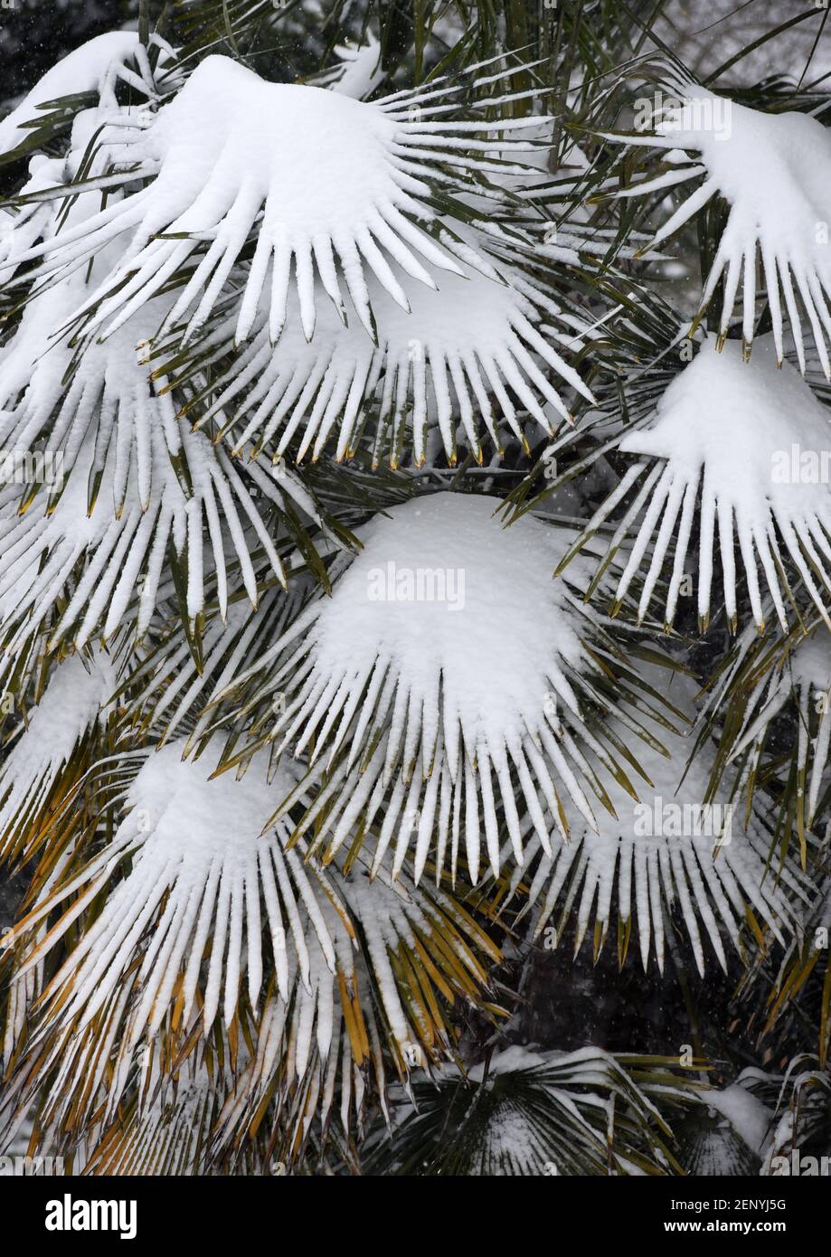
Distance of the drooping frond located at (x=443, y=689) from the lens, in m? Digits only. 2.107
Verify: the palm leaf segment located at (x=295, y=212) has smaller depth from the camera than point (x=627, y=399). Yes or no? yes
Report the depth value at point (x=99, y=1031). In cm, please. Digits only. 217.7
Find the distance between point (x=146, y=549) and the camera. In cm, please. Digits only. 212.3
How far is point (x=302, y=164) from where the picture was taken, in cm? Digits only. 191.4
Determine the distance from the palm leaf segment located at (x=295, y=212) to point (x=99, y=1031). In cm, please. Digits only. 126.9
